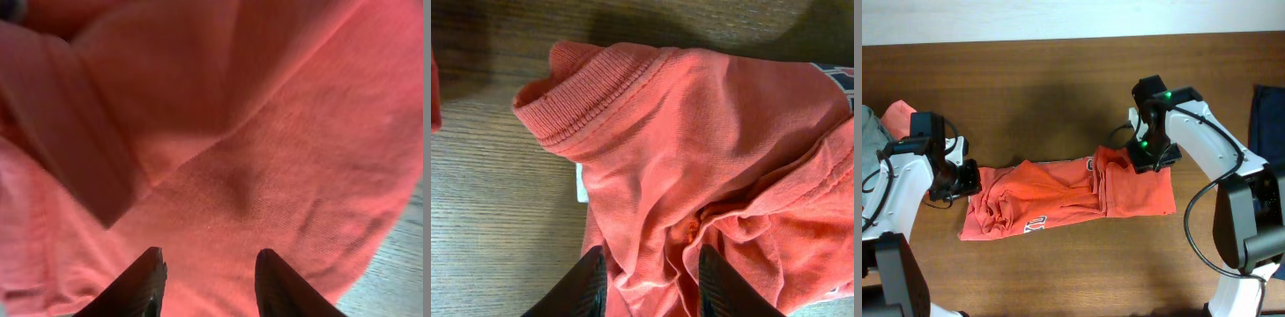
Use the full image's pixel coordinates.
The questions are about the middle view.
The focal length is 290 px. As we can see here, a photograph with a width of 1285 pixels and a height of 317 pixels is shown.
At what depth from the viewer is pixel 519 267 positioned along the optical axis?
157 mm

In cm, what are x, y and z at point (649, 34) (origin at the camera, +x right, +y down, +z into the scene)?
(0.3, -5.5, 12.6)

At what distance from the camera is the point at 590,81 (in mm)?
99

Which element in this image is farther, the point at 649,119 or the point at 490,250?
the point at 490,250

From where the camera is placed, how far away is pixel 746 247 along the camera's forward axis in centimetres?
14.8

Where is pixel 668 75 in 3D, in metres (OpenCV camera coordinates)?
(0.010, -0.031, 0.106)

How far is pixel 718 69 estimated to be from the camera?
0.379ft

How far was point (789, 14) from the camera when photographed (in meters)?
0.132

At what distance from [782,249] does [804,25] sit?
118 millimetres

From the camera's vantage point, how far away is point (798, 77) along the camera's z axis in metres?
0.128

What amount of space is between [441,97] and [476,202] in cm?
5.1

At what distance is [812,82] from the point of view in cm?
12.8

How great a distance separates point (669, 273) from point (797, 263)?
3.10 inches

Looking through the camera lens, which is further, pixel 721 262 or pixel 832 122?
pixel 832 122

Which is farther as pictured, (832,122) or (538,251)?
(538,251)

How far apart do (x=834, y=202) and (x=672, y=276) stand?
3.65 inches

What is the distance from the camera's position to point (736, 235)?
0.463ft
